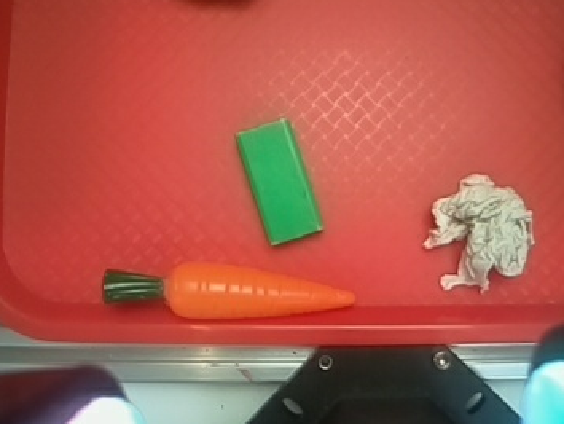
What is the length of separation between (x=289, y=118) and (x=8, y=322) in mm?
179

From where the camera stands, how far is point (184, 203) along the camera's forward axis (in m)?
0.283

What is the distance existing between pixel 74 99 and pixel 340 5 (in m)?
0.152

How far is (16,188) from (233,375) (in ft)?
0.501

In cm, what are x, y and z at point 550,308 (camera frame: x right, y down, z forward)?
(13.9, 5.0, 25.9)

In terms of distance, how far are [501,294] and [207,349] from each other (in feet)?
0.511

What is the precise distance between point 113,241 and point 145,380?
74mm

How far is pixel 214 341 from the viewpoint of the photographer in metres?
0.265

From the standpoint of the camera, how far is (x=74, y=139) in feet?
0.953

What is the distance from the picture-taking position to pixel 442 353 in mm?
249

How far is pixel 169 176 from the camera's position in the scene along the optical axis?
0.933 feet

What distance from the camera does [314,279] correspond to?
0.273 m

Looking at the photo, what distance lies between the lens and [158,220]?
284 mm

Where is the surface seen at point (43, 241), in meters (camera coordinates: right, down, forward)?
(-0.127, 0.016, 0.289)

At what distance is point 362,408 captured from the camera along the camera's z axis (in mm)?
238

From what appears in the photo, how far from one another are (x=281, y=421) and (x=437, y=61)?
0.665 feet

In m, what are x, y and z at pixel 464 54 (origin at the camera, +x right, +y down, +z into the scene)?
(0.097, -0.085, 0.273)

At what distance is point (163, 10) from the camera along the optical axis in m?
0.290
